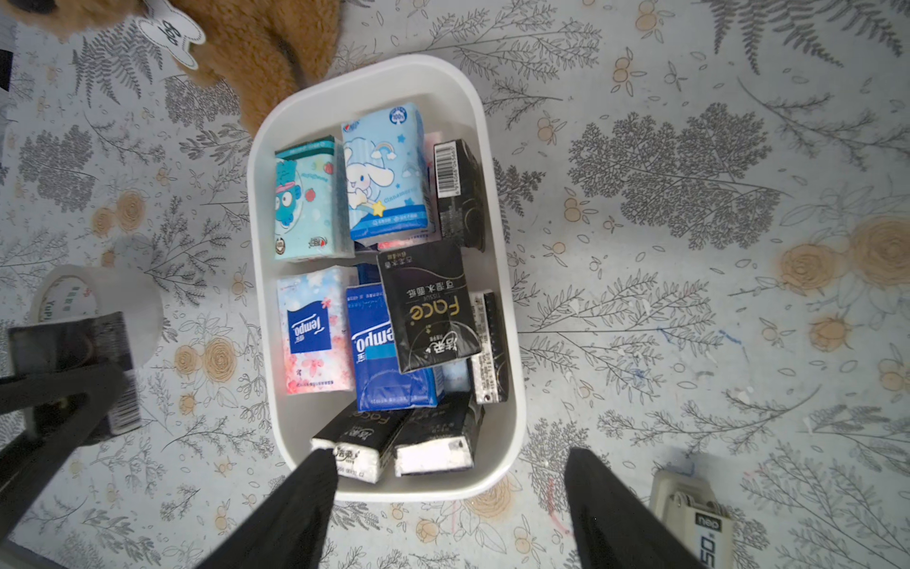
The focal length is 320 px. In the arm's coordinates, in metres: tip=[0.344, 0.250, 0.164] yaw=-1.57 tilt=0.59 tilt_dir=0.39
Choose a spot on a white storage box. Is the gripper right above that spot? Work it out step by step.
White storage box: pixel (373, 73)
Going straight down, the gripper lands at: (491, 389)
Offset right in the image: about -0.070 m
Offset up in the image: about 0.177 m
Image right, in the arm's axes = (cos(yaw), sin(yaw)) = (cos(-1.57), sin(-1.57)) = (0.001, -1.000)
Image up, in the arm's axes = (-sin(yaw), cos(yaw)) = (1.000, 0.001)
Move = offset right * image right + offset up * image up = -0.070 * (0.001, -1.000) + 0.177 * (1.000, 0.001) = (0.177, 0.070) m
New position = tip + move = (0.344, 0.250) + (0.177, 0.070) = (0.521, 0.320) m
Length of the move = sqrt(0.177^2 + 0.070^2) = 0.190 m
Lined up (within 0.02 m)? 0.190 >= 0.02, so no
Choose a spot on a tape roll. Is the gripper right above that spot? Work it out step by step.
Tape roll: pixel (98, 296)
Going straight down, the gripper lands at: (491, 389)
Offset right in the image: about -0.340 m
Offset up in the image: about 0.051 m
Image right, in the arm's axes = (cos(yaw), sin(yaw)) = (cos(-1.57), sin(-1.57)) = (0.001, -1.000)
Image up, in the arm's axes = (-sin(yaw), cos(yaw)) = (1.000, 0.001)
Move = offset right * image right + offset up * image up = -0.340 * (0.001, -1.000) + 0.051 * (1.000, 0.001) = (0.051, 0.340) m
New position = tip + move = (0.344, 0.250) + (0.051, 0.340) = (0.395, 0.590) m
Length of the move = sqrt(0.051^2 + 0.340^2) = 0.344 m
Lined up (within 0.02 m)? 0.344 >= 0.02, so no
